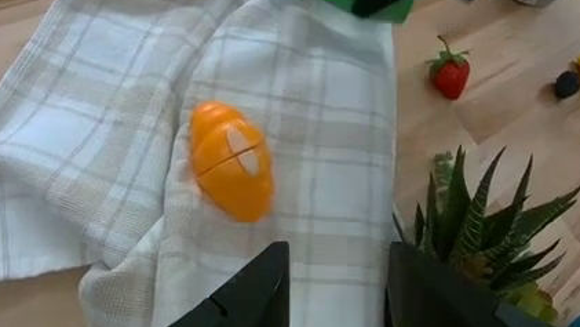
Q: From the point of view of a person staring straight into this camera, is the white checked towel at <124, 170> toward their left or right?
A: Right.
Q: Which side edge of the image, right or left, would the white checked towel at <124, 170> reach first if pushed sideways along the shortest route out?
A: Left.
